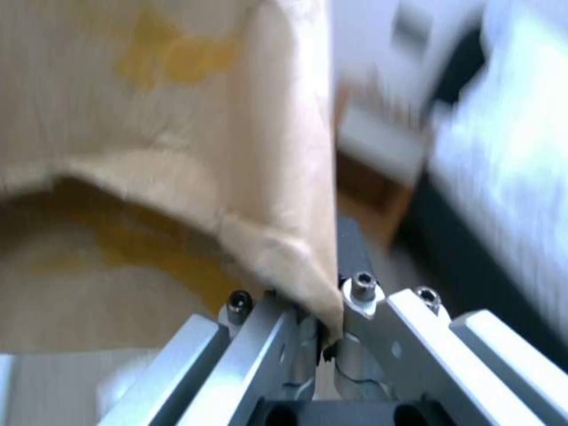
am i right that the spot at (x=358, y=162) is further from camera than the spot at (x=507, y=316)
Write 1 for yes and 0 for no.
1
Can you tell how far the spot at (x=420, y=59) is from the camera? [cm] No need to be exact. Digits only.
135
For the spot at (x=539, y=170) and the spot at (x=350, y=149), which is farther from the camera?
spot at (x=350, y=149)
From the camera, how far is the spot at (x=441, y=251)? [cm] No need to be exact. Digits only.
104
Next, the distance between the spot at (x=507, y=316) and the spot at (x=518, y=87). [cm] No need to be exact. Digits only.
80
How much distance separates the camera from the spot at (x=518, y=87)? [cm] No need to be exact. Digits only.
114
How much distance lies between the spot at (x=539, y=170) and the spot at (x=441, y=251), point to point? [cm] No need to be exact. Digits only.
36
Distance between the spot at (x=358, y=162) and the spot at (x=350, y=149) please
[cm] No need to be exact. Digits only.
5
